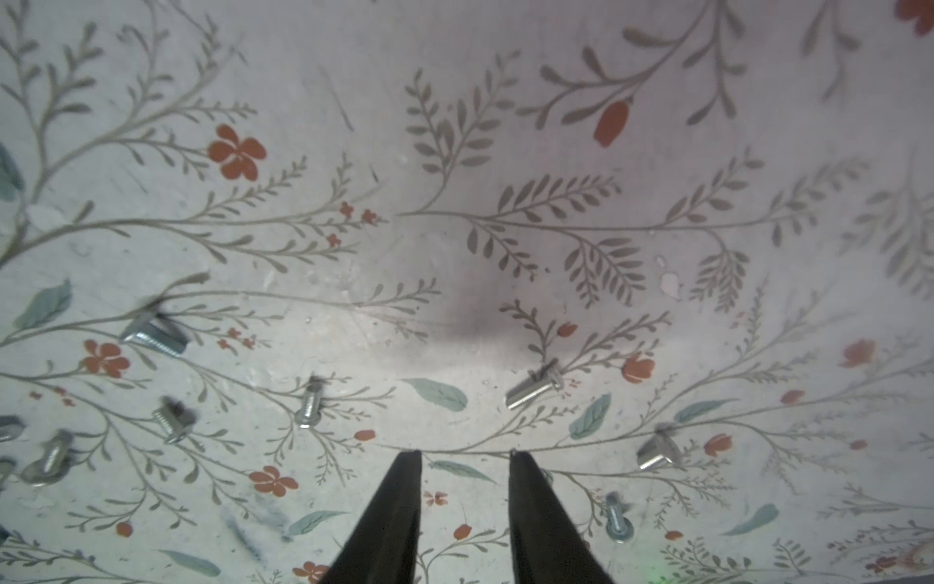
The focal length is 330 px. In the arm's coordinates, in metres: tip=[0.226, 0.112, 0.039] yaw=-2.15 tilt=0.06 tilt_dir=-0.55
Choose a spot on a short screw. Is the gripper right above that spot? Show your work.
Short screw: at (170, 424)
Spot straight below the gripper: (465, 396)
Offset right in the image ~ -0.108 m
Offset up in the image ~ -0.007 m
Image right, in the arm's axes = (cos(yaw), sin(yaw)) = (cos(-2.15), sin(-2.15)) = (-0.547, -0.837)
Image up, in the arm's axes = (-sin(yaw), cos(yaw)) = (0.837, -0.547)
Move = offset right * image right + offset up * image up = -0.108 * (-0.547, -0.837) + (-0.007) * (0.837, -0.547) = (0.053, 0.094) m
Goal = tip + move = (0.226, 0.112) + (0.053, 0.094) = (0.279, 0.206) m
Distance to move = sqrt(0.053**2 + 0.094**2) = 0.108 m
Lined up (within 0.02 m)? 0.108 >= 0.02, so no
